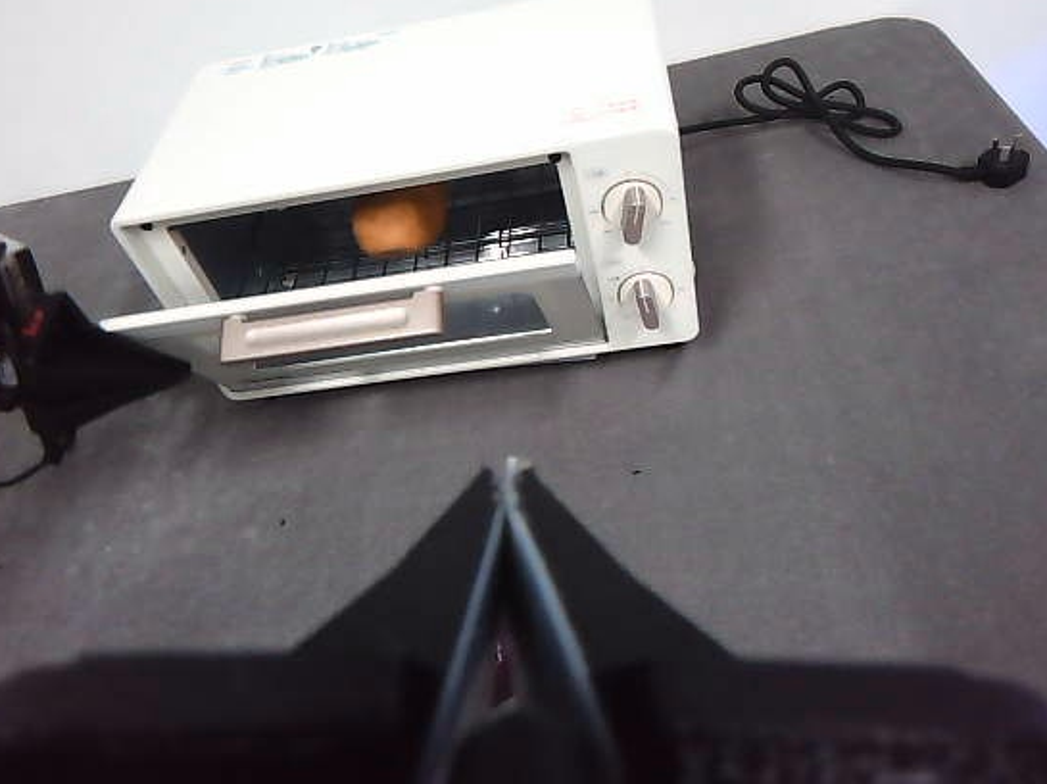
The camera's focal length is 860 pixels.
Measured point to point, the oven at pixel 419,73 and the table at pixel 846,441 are 37.7 centimeters apart.
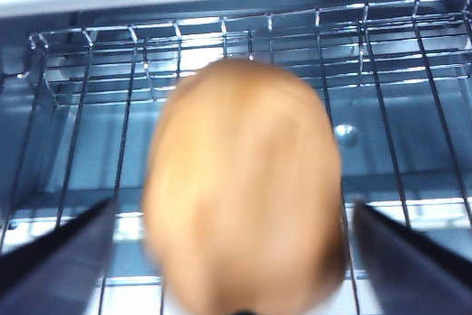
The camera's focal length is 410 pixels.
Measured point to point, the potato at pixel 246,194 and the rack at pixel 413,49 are 21.0 centimeters apart.
